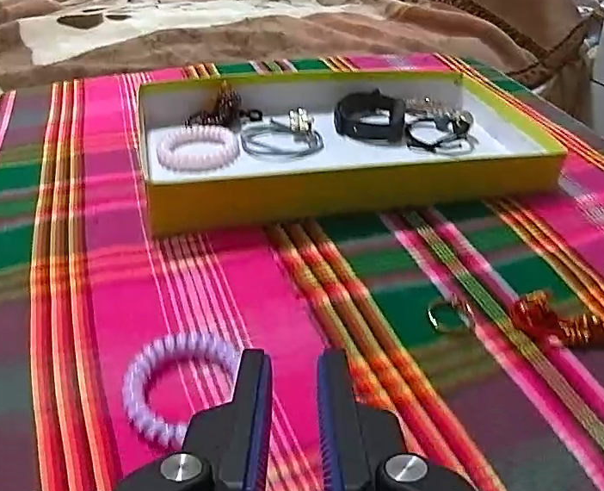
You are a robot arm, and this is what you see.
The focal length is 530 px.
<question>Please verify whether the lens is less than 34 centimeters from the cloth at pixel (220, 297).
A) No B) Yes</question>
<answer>B</answer>
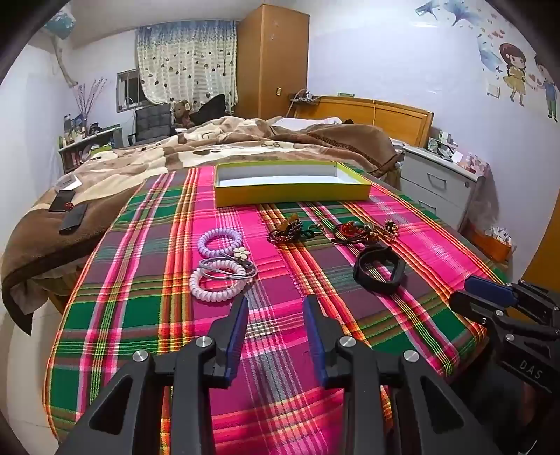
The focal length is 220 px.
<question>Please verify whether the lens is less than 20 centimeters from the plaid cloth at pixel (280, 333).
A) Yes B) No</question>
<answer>A</answer>
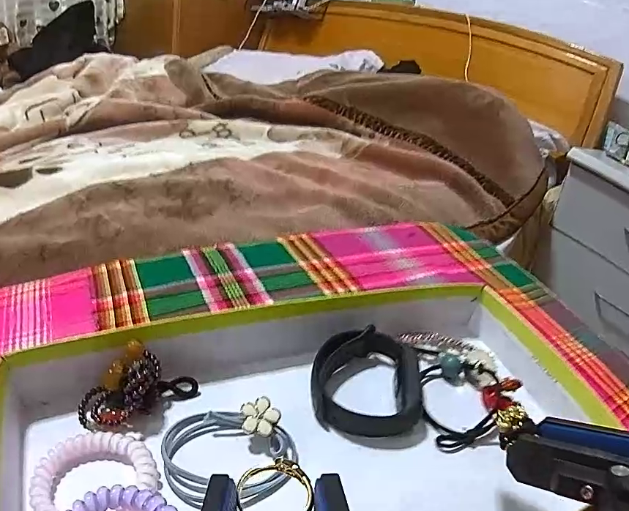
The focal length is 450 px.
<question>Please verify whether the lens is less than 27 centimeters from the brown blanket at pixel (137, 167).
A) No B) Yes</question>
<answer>A</answer>
